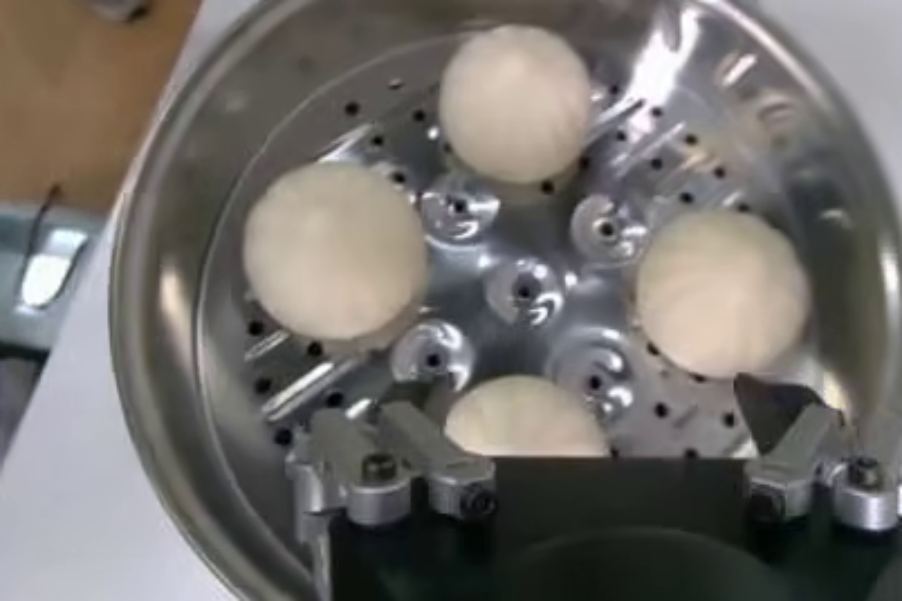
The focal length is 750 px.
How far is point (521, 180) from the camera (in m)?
0.357
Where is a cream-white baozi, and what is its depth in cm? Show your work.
Position in the image: (517, 108)
Edges: (516, 25), (516, 182)
Size in pixels = 182 - 25 = 157 px
Real size ~ 7.3 cm
Distance from the camera = focal length * real size / size in pixels = 750 * 7.3 / 157 = 34.9 cm
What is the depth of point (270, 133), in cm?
34.4
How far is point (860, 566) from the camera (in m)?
0.136
